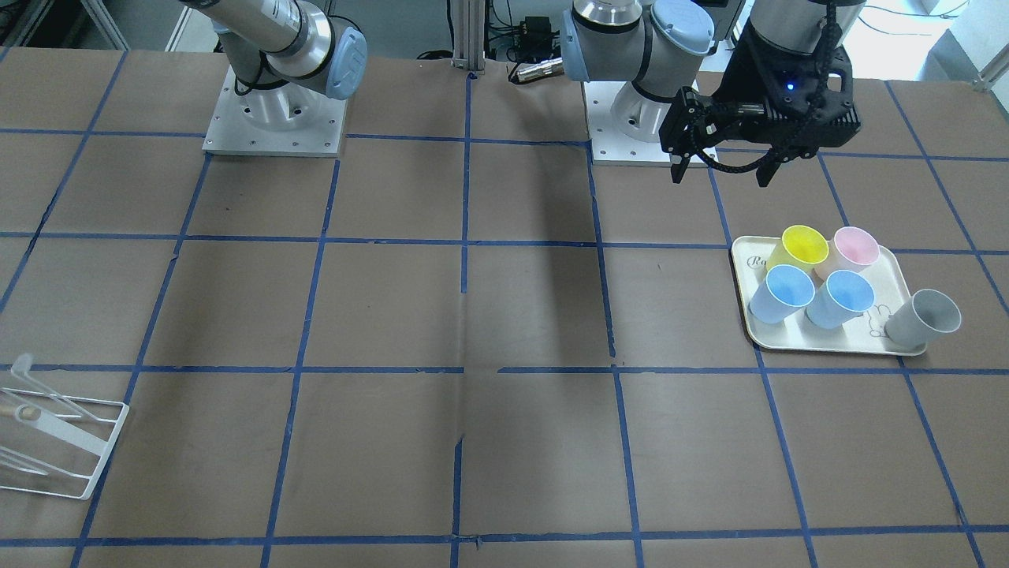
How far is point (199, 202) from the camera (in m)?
0.99
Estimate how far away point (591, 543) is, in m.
0.74
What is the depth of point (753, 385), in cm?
86.1
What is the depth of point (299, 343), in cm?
86.3
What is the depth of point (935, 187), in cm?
108.9
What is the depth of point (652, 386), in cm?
85.3
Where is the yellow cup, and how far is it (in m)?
(801, 246), 0.937 m
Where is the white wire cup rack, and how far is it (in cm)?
(20, 366), 65.6 cm
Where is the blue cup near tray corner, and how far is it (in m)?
(784, 288), 0.905 m
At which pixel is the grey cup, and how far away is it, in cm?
(926, 313), 88.5 cm
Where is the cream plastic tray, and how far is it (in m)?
(751, 255), 0.981 m
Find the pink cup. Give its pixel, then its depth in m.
(850, 248), 0.944 m
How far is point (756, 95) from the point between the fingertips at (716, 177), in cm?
13.3
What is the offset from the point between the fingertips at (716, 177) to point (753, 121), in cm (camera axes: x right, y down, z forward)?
-3.7, -0.9, -16.9
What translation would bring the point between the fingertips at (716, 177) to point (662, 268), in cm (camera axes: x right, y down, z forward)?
4.8, 8.3, 37.2
